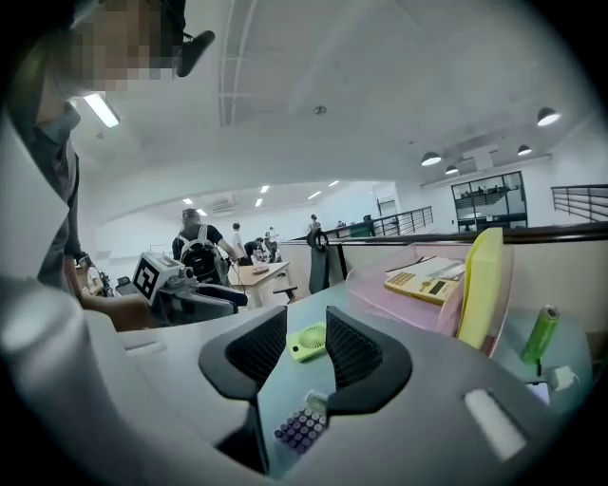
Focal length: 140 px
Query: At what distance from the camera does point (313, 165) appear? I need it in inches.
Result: 116.4 in
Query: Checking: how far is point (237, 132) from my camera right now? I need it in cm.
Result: 223.8 cm
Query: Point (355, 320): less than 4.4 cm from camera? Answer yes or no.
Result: No
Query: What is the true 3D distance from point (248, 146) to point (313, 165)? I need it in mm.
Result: 1399 mm
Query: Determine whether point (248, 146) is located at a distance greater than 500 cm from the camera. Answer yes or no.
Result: No
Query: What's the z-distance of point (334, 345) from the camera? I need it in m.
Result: 0.089 m
